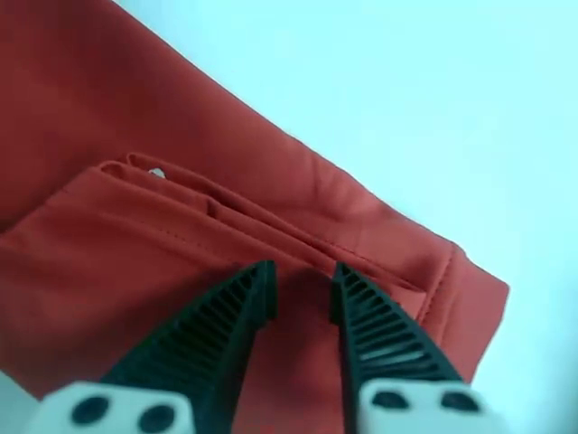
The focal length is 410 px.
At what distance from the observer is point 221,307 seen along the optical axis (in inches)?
4.29

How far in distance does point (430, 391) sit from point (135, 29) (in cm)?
14.1

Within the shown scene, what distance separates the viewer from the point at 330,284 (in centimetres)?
13.4

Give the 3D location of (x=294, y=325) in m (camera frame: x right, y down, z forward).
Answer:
(-0.001, 0.036, 0.134)

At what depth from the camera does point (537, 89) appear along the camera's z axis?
16.8 centimetres

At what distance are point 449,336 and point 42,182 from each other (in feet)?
0.467

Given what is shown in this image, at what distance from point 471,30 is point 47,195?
171 mm

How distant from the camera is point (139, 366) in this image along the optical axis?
8.5 centimetres

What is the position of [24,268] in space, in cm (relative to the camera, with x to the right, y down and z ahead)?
(-8.1, 1.5, 12.1)

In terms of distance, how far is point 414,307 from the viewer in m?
0.131

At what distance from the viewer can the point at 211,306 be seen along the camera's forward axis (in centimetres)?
10.8

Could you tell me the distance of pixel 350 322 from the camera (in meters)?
0.102

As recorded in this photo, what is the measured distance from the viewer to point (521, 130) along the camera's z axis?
0.541ft

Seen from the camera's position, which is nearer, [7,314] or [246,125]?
[7,314]

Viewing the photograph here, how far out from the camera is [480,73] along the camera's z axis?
0.165 metres

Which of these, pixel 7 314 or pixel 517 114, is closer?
pixel 7 314

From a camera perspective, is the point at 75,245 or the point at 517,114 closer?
the point at 75,245

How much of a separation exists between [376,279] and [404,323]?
3.4cm

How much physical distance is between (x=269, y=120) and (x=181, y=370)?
93mm

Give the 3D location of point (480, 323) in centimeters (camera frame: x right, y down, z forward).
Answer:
(6.1, 3.6, 13.7)

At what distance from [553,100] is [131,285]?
0.177m
